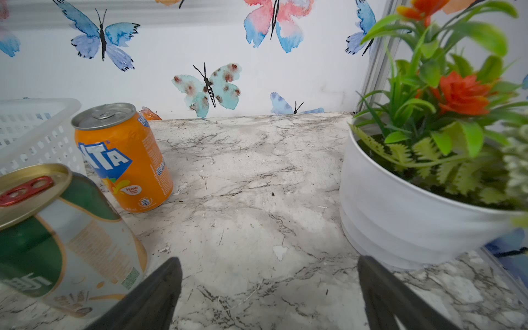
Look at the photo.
How far do I need to slide sideways to line up with the can at pixel (74, 256) in inches? Write numbers in words.
left by five inches
if the hand moves 1.5 inches straight ahead, does it still fall short of the can at pixel (74, 256)
True or false?
false
